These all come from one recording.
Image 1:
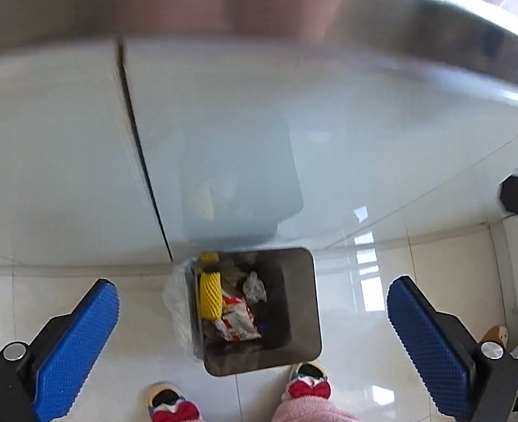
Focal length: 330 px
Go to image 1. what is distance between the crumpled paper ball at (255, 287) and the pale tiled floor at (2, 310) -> 65.5 cm
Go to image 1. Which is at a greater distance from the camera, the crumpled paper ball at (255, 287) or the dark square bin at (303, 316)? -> the crumpled paper ball
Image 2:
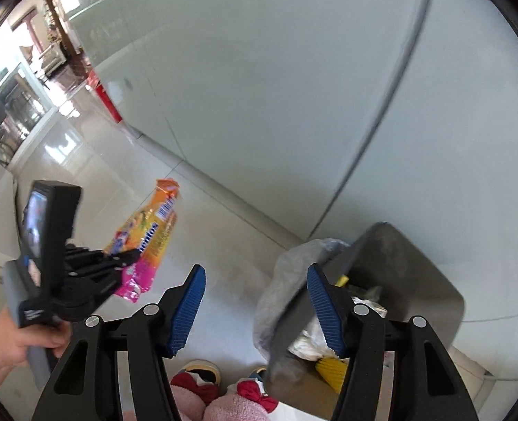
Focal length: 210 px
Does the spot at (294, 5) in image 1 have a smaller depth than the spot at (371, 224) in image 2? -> yes
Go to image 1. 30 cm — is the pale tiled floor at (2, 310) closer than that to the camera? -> no
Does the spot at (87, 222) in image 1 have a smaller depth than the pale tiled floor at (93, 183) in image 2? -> yes
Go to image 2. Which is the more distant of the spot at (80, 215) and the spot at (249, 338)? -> the spot at (80, 215)
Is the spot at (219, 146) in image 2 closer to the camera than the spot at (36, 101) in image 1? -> no
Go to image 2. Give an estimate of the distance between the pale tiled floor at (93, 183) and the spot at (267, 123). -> 73.9 cm
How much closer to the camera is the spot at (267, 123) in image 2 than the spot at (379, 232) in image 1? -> 54.0 cm
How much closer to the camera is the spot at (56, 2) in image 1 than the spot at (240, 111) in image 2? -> 15.8 cm
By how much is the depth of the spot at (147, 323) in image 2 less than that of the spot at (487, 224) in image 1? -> 103.4 cm
